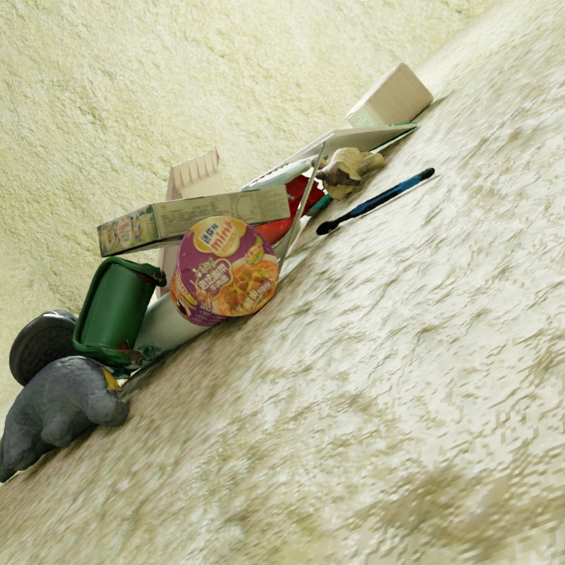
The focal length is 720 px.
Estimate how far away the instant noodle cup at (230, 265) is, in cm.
79.5
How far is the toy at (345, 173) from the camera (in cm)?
103.5
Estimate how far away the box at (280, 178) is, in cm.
107.4
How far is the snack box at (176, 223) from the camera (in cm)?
88.8
